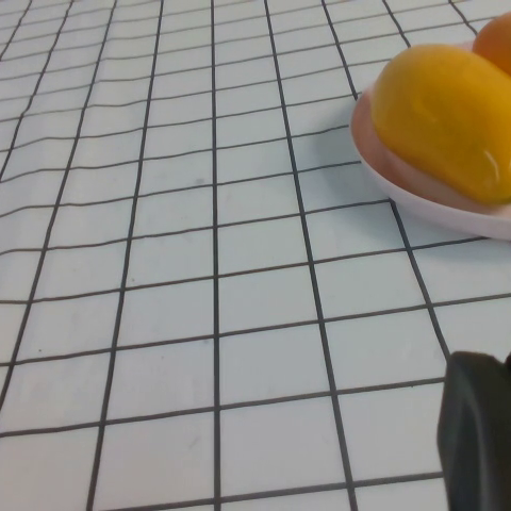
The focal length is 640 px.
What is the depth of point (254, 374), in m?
0.271
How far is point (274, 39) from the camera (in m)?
0.506
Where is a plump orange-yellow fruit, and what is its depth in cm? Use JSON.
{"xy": [448, 112], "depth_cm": 30.1}
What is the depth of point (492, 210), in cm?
31.2
